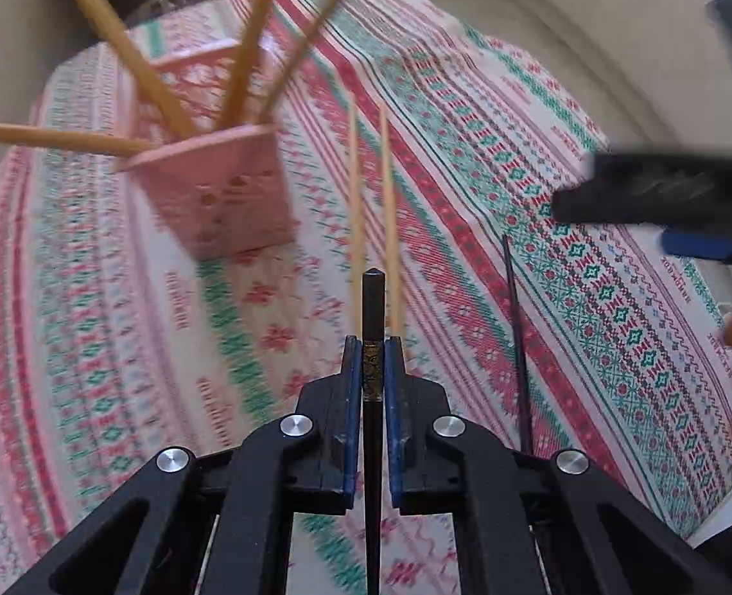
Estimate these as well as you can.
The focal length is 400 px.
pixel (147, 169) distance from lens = 16 cm
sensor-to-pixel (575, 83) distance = 71 cm
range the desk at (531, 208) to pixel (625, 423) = 16 cm
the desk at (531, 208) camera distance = 26 cm
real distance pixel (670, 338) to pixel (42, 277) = 46 cm
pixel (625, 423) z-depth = 20 cm
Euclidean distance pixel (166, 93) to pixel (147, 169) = 5 cm
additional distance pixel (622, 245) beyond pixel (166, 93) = 8 cm
